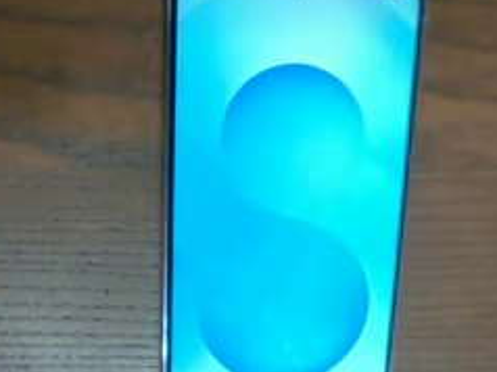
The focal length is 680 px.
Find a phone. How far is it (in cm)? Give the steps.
Location: (295, 32)
Edges: (165, 207), (401, 215)
Span in pixels = √((401 − 165)² + (215 − 207)²) = 236 px
Real span ≈ 6.8 cm
Distance from the camera = focal length × real span ÷ span in pixels = 680 × 6.8 ÷ 236 = 19.6 cm
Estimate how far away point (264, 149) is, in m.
0.187
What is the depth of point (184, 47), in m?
0.178
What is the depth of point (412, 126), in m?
0.193
